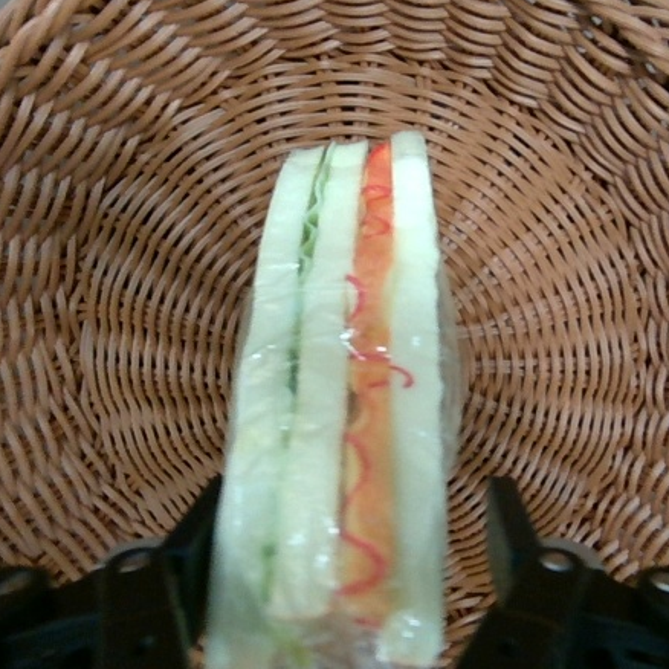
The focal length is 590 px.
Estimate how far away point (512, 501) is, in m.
0.138
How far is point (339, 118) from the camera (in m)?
0.208
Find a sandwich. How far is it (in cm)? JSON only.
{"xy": [341, 394], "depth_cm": 13.6}
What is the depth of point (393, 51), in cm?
20.4
